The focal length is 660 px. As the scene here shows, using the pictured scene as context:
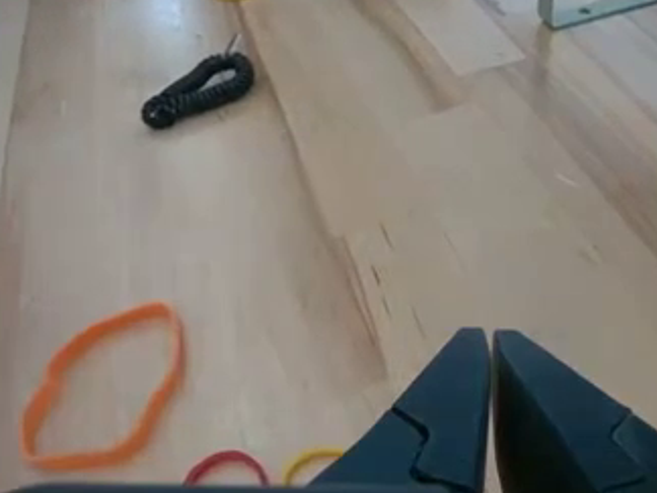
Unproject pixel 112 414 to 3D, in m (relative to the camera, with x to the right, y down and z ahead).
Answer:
(-0.071, 0.057, 0.235)

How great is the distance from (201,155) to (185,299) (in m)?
0.094

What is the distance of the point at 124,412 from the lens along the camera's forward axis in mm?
235

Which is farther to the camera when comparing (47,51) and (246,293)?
(47,51)

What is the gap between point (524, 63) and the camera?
1.132 feet

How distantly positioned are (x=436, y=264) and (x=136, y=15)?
311 mm

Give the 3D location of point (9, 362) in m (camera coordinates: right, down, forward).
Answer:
(-0.115, 0.042, 0.262)

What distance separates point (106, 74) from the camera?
41.0 cm

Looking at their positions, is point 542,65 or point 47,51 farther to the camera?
point 47,51

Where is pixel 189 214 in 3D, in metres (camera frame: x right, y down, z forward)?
(-0.060, -0.014, 0.304)

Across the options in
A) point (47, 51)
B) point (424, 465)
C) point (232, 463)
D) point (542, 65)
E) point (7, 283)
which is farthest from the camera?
point (47, 51)

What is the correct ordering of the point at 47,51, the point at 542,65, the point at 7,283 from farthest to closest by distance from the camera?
1. the point at 47,51
2. the point at 542,65
3. the point at 7,283

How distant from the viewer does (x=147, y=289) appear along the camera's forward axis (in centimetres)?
27.5

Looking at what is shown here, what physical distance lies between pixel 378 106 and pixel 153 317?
0.154 metres

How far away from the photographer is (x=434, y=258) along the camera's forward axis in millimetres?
257

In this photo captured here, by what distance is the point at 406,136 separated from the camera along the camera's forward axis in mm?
317

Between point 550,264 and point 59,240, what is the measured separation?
209 millimetres

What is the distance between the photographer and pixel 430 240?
26.5 cm

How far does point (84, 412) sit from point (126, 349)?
0.026 m

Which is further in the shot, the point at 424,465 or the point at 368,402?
the point at 368,402

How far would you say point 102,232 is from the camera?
30.6cm

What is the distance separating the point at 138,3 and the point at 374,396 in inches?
14.31

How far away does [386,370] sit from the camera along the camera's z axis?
0.741 ft
